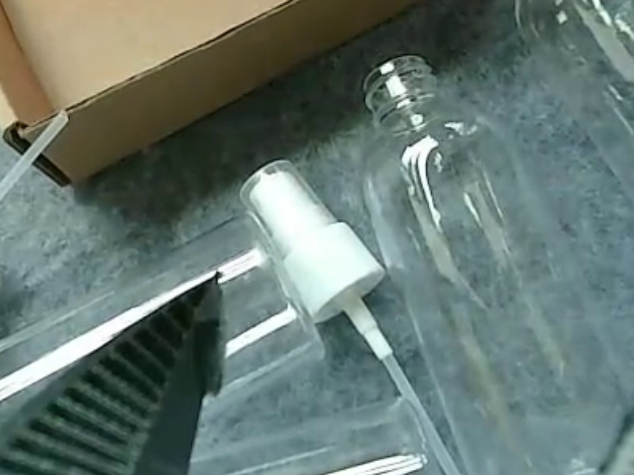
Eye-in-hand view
Q: At what distance from the camera does the spot at pixel [119, 16] appear, in millimetres? Roughly is fine. Leave out the unit.
A: 226
Q: From the camera, how far is the spot at pixel [27, 54], in millimetres? Roughly is fine. Leave out the unit.
A: 223
Q: Tell me how far into the scene the spot at pixel [536, 377] sits, measured from the camera. In millimetres, please. Roughly is fine. Leave out the unit.
A: 191
Q: How far does the spot at pixel [460, 316] lie from the point of view of this shot, in millimetres? Roughly is fine. Leave out the unit.
A: 196
Q: What is the depth value of the spot at pixel [312, 251], in millimetres? Roughly is fine. Leave out the unit.
A: 187
